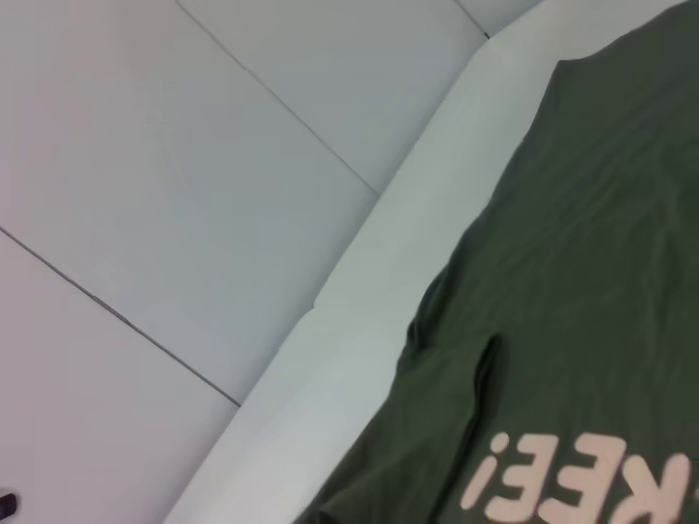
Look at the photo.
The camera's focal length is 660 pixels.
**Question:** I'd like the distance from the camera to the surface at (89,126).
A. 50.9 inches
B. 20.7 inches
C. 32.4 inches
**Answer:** C.

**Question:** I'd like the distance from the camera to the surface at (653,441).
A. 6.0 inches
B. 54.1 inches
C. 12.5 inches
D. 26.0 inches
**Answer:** C.

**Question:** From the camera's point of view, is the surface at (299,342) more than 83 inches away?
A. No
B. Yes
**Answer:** A.

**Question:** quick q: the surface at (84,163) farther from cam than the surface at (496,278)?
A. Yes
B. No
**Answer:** A.

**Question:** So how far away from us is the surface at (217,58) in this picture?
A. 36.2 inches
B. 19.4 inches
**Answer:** A.

